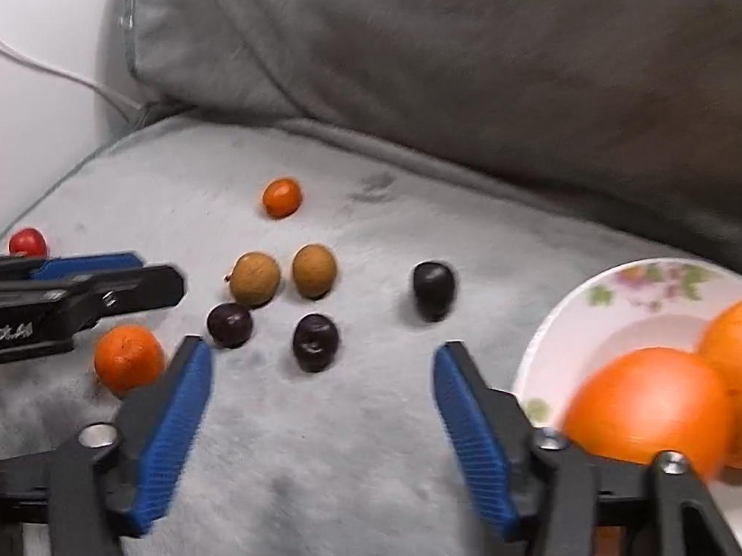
width of the small dark fruit at [317, 337] more than 4 centimetres? True or false? False.
Reply with right or left: which side of the white floral plate at [640, 303] is the small dark fruit at [317, 337] on in the image? left
